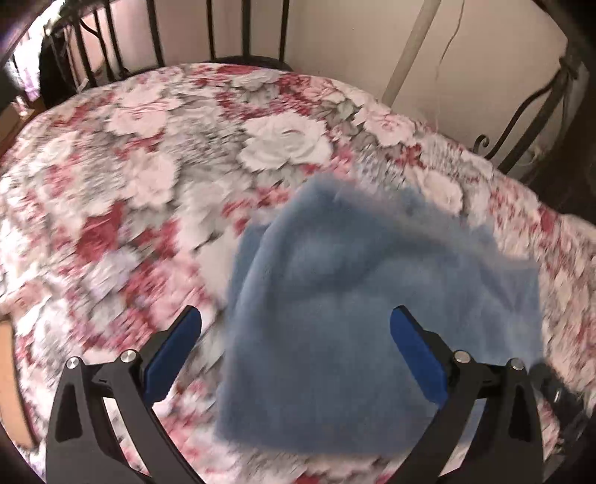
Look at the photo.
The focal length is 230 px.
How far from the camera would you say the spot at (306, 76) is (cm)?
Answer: Close to 27.9 centimetres.
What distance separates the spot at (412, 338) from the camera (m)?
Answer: About 0.086 metres from the camera.
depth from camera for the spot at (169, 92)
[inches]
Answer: I'd estimate 9.6 inches.
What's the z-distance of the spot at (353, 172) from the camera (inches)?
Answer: The spot at (353, 172) sits about 9.9 inches away.
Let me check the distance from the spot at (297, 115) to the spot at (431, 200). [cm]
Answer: Looks like 20.1 centimetres.
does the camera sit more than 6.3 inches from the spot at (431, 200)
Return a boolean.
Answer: true
